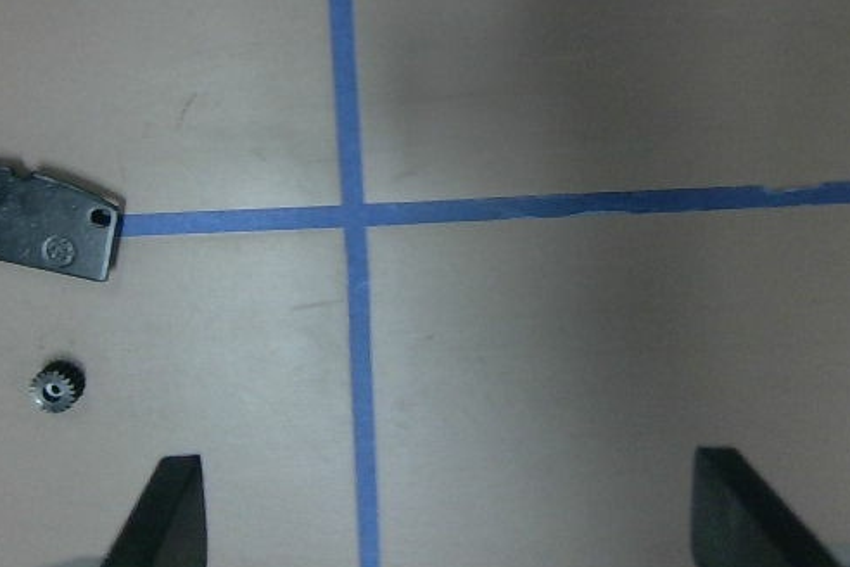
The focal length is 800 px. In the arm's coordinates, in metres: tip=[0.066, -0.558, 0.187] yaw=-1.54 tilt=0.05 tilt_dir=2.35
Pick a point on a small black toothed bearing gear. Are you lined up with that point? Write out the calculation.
Small black toothed bearing gear: at (59, 384)
Where the gripper would land: (428, 246)
Gap right in the image ≈ -0.167 m
Gap up in the image ≈ -0.060 m
Image right, in the arm's axes = (cos(yaw), sin(yaw)) = (cos(-1.54), sin(-1.54)) = (0.031, -1.000)
Image up, in the arm's axes = (-sin(yaw), cos(yaw)) = (1.000, 0.031)
Move = gap right × image right + gap up × image up = -0.167 × (0.031, -1.000) + (-0.060) × (1.000, 0.031) = (-0.065, 0.165) m
Target = tip + move = (0.066, -0.558) + (-0.065, 0.165) = (0.001, -0.393) m
Length of the move = √((-0.065)² + 0.165²) = 0.177 m
Lined up (within 0.02 m)? 0.177 ≥ 0.02, so no
